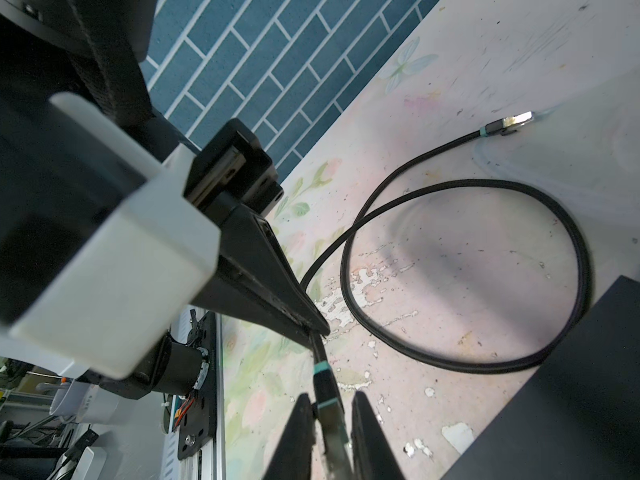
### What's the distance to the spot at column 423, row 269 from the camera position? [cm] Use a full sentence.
The spot at column 423, row 269 lies at roughly 25.4 cm from the camera.

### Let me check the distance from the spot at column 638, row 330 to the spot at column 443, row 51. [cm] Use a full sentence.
The straight-line distance between the spot at column 638, row 330 and the spot at column 443, row 51 is 40.4 cm.

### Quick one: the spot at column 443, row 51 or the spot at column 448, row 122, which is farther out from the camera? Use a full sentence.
Of the spot at column 448, row 122 and the spot at column 443, row 51, the one sitting further away is the spot at column 443, row 51.

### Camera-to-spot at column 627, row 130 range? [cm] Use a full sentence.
In camera coordinates, the spot at column 627, row 130 has a depth of 19.6 cm.

